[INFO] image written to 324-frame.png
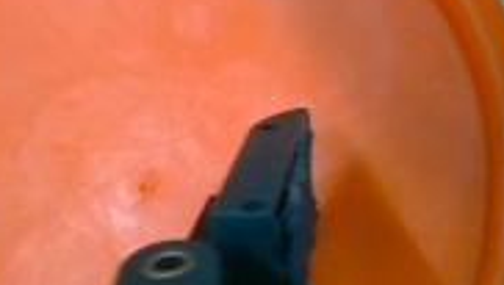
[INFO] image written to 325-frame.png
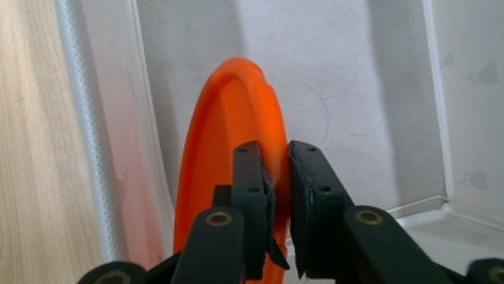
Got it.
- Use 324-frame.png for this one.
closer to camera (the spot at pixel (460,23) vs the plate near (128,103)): The spot at pixel (460,23).
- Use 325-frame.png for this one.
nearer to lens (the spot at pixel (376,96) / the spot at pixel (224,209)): The spot at pixel (224,209).
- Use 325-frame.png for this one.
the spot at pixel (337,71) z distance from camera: 0.290 m.
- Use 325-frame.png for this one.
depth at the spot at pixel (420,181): 0.305 m.
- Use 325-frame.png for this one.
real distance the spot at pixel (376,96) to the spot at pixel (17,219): 0.329 m.
